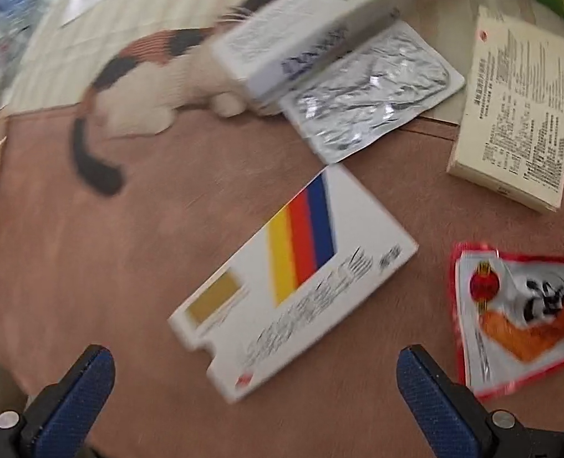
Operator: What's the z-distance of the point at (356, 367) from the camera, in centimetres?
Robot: about 16.7 centimetres
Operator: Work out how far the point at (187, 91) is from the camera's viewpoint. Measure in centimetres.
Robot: about 24.0 centimetres
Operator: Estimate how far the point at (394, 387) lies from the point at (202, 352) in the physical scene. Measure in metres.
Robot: about 0.116 metres
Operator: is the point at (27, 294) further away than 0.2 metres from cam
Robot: yes
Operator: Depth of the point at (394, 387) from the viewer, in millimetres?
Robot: about 160 millimetres
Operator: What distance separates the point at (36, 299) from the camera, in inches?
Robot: about 10.1 inches
